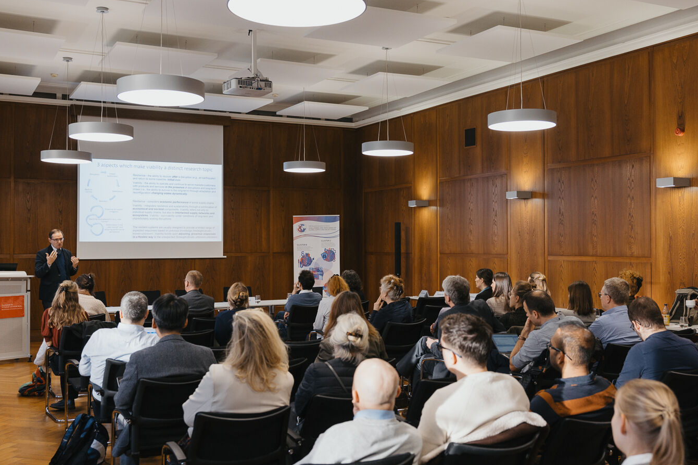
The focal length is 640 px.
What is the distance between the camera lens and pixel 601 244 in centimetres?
842

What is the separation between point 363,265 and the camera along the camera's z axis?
13625 millimetres

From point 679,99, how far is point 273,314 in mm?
6030

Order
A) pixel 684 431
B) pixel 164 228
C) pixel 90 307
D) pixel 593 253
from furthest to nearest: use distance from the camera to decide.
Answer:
pixel 164 228 > pixel 593 253 > pixel 90 307 > pixel 684 431

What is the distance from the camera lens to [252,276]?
12625mm

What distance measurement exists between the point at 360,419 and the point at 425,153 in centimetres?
967

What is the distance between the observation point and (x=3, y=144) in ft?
34.9

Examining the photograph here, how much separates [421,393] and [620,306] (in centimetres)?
235

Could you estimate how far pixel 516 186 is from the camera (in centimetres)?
977

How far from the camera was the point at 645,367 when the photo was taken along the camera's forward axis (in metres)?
3.76

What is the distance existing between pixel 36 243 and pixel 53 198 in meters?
0.81

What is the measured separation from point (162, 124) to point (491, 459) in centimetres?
1046

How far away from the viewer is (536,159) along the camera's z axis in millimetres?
9409

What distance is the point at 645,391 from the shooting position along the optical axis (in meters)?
1.81

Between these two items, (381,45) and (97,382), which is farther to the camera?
(381,45)

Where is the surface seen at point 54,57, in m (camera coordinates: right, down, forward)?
(-4.07, -2.42, 8.86)

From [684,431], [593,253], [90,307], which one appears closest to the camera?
[684,431]

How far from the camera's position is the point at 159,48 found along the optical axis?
25.0 feet

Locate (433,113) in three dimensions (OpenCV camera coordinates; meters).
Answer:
(1.50, -2.12, 11.43)

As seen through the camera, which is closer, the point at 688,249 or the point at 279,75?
the point at 688,249

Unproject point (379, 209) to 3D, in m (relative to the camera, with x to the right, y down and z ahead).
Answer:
(0.61, -0.46, 13.01)

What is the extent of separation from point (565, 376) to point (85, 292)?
554 centimetres
